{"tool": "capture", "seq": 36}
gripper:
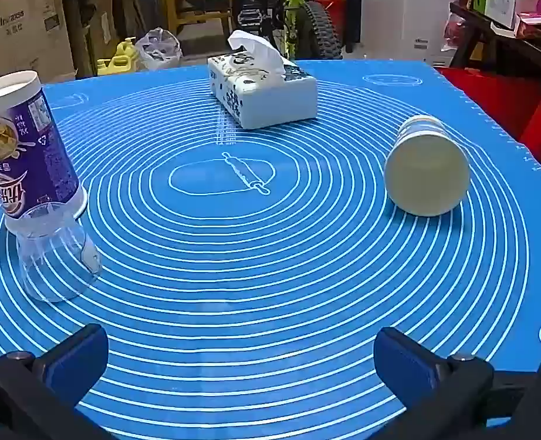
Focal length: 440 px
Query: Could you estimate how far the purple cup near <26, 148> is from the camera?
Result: Its depth is about 11.4 inches.
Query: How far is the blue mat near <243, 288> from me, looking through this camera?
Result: That's 11.1 inches.
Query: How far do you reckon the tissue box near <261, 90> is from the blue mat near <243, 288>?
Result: Approximately 9.4 inches.
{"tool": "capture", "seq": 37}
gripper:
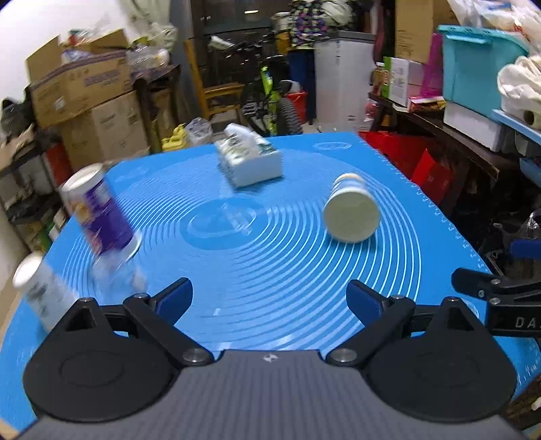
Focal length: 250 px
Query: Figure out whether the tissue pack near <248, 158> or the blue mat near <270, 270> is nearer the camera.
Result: I'd say the blue mat.
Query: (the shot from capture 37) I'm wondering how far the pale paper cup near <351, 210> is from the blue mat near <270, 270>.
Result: Estimated: 4.5 inches.
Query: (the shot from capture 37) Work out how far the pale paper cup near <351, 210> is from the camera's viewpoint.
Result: Close to 10.9 inches.
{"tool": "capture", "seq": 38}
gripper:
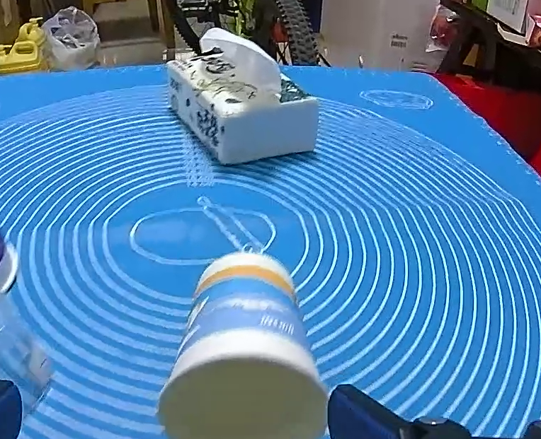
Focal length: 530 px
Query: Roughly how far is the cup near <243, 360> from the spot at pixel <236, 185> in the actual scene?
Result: My estimate is 9.0 inches.
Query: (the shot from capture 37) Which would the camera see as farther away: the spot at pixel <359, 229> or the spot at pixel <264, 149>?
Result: The spot at pixel <264, 149> is deeper.
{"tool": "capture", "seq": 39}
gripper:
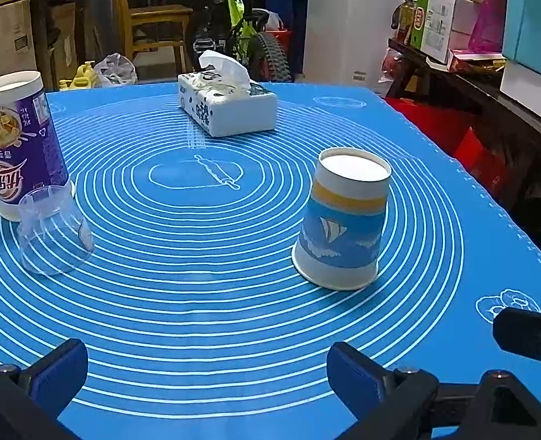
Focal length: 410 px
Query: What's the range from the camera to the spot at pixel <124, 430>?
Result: 7.3 inches, roughly.
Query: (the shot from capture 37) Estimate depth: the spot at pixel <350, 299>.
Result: It's 5.2 inches away.
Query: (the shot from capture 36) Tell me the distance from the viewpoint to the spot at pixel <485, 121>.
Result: Estimated at 19.3 inches.
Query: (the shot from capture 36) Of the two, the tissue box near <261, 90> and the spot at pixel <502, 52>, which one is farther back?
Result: That's the spot at pixel <502, 52>.
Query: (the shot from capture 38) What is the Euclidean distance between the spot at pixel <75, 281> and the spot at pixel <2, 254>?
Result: About 1.9 inches apart.
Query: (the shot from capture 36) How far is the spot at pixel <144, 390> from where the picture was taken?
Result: Depth: 8.7 inches.
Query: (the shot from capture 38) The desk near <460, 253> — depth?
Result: About 14.2 inches.
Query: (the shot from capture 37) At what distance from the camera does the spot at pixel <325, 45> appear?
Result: Estimated at 54.3 inches.
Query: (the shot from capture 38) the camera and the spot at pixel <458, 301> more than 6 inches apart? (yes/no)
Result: yes
